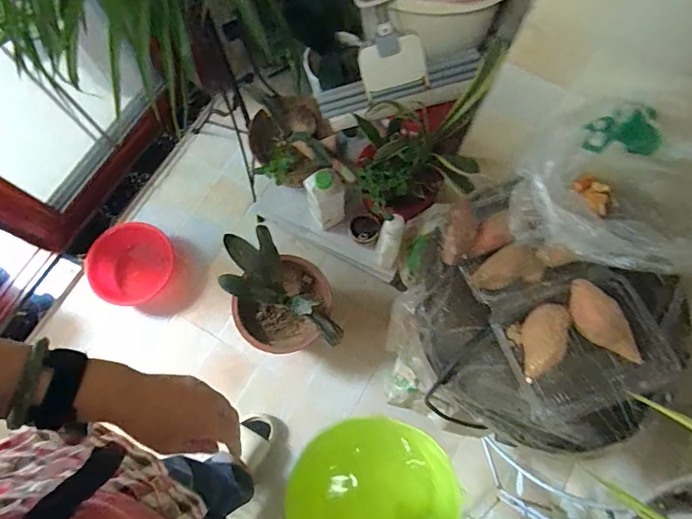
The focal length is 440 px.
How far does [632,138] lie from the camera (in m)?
0.600

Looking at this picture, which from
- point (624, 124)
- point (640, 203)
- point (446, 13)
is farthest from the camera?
point (446, 13)

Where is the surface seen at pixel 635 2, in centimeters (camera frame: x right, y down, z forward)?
(33.5, -29.8, 50.5)

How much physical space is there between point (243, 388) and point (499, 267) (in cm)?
92.3

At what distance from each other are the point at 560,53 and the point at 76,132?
1357mm

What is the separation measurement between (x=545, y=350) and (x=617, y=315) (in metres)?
0.114

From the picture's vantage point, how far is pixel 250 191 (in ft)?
4.692

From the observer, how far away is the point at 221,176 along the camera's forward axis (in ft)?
4.887

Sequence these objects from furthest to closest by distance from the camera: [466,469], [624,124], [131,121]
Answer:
1. [131,121]
2. [466,469]
3. [624,124]

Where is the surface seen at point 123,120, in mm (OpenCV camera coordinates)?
(-704, -440, 1381)

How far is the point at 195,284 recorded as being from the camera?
140.8cm

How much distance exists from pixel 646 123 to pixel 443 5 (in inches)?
19.70

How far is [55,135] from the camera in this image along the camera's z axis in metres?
1.328

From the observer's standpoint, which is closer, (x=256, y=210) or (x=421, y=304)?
(x=421, y=304)

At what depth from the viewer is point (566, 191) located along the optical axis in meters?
0.606

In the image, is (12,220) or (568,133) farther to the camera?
(12,220)

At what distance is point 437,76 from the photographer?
100.0 cm

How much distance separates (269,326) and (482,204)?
2.299 ft

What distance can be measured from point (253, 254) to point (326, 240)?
0.868 ft

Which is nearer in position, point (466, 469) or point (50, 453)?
point (50, 453)

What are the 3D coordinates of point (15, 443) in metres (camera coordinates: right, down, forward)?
(-0.415, 0.231, 0.546)

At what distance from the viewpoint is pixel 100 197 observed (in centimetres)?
143.2

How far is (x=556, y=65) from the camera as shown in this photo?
1.992ft
